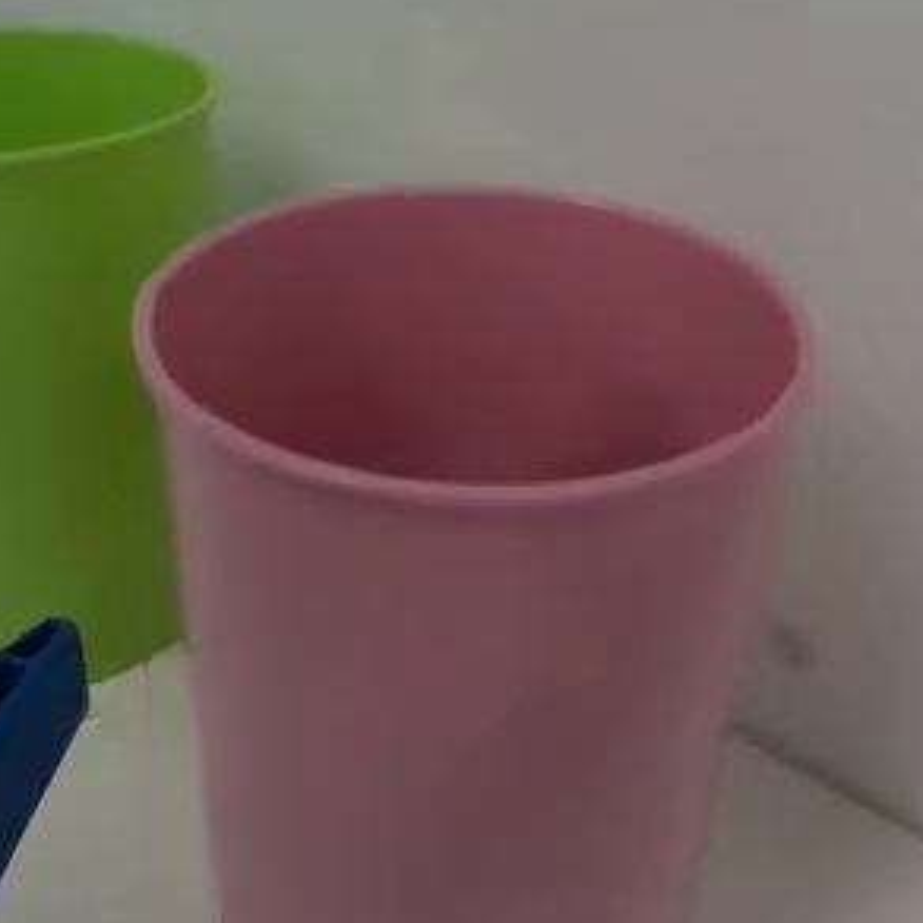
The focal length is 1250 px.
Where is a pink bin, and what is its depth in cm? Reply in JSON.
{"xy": [475, 573], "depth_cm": 24.3}
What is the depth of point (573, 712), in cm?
26.9
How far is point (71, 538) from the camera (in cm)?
44.8
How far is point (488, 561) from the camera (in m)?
0.24
